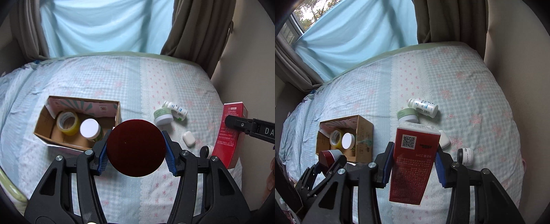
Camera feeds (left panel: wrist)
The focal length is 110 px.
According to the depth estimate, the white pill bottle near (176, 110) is 39.2 cm from the camera.
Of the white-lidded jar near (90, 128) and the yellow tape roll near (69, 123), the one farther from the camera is the yellow tape roll.
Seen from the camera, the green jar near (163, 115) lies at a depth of 35.5 cm.
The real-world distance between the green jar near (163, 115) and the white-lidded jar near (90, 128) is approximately 24.7 cm.
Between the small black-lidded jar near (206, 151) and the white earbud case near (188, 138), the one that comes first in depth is the small black-lidded jar.
